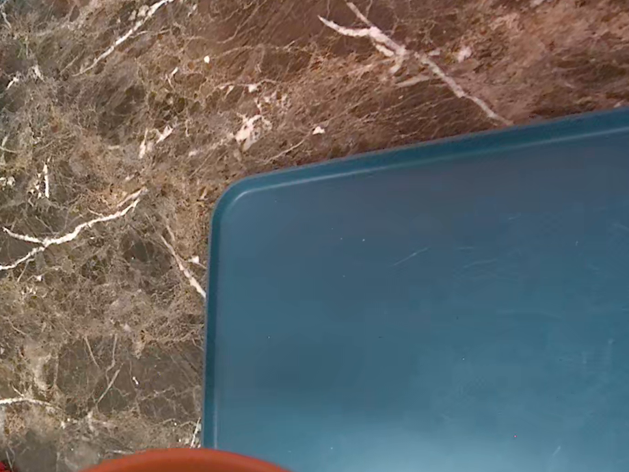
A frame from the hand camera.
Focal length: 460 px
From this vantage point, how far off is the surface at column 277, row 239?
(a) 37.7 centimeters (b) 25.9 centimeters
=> a
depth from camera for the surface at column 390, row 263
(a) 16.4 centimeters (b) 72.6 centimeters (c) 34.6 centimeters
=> c
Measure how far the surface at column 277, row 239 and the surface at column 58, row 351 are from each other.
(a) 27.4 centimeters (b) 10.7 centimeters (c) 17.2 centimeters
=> a
